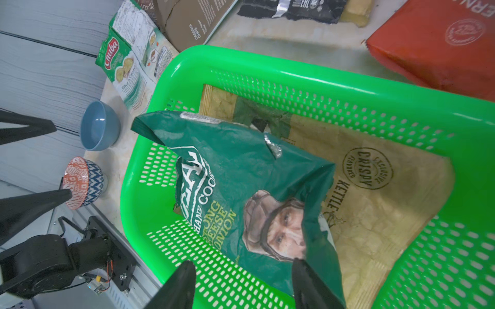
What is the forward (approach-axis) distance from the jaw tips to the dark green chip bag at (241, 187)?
8.7 cm
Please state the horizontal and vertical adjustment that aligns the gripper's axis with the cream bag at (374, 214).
13.5 cm to the right, 3.6 cm down
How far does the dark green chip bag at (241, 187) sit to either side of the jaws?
0.4 cm to the left
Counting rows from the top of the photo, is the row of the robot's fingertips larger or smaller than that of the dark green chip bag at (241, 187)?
larger
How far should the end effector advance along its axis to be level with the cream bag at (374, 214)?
7.8 cm
